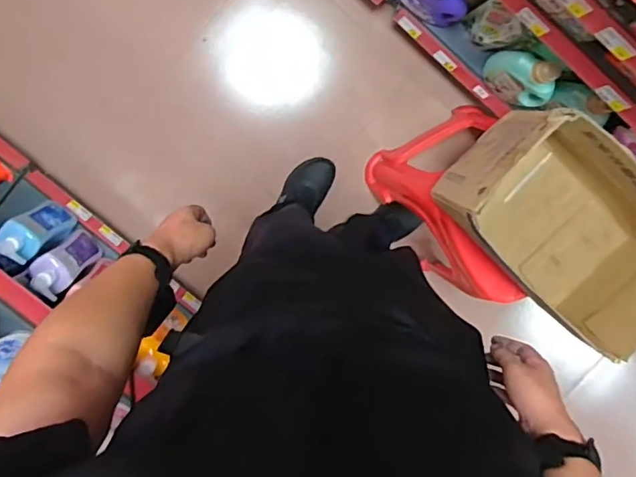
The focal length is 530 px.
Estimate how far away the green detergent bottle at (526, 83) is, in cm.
115.9
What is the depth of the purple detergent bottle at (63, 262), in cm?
115.8
